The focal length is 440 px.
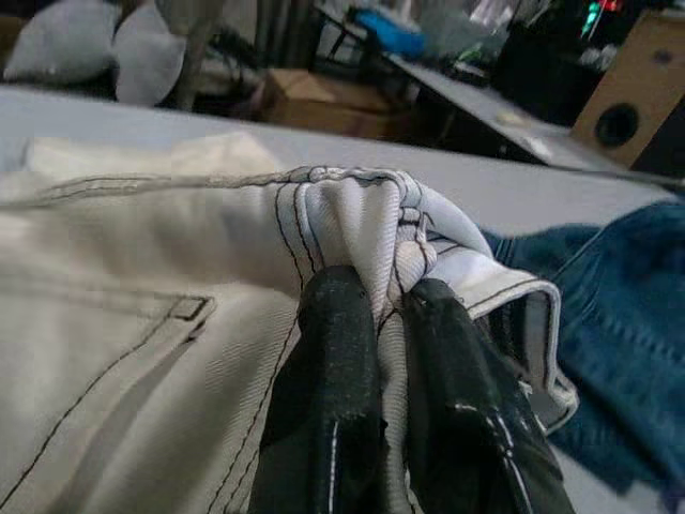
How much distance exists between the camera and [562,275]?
1.055ft

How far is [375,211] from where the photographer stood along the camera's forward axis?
0.301 feet

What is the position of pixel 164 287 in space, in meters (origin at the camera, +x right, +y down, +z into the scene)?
(-0.057, 0.010, 0.128)

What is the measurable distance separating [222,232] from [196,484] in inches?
2.44

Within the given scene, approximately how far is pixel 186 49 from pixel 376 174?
1225 millimetres

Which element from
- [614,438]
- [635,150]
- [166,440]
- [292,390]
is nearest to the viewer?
[292,390]

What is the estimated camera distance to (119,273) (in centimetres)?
13.6

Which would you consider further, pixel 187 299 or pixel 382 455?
pixel 187 299

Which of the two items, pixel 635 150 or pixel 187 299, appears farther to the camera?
pixel 635 150

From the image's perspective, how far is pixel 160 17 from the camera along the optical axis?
120.8cm

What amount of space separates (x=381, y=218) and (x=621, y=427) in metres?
0.286

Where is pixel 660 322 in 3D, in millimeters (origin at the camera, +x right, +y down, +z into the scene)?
(231, 51, 318)

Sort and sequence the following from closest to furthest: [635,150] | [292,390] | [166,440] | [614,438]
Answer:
1. [292,390]
2. [166,440]
3. [614,438]
4. [635,150]

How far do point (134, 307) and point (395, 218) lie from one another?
0.087 metres

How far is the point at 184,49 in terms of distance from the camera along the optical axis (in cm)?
110.9

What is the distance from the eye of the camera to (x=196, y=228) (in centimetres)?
12.2

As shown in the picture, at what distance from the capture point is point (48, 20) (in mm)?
1018

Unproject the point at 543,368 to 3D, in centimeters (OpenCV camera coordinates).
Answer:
(5.0, 3.0, 11.2)

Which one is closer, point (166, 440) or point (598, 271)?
point (166, 440)

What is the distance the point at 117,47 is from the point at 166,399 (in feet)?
4.075

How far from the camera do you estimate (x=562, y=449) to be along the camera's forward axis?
29.7 cm

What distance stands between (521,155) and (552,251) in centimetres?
71.7

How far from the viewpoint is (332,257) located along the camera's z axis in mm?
97
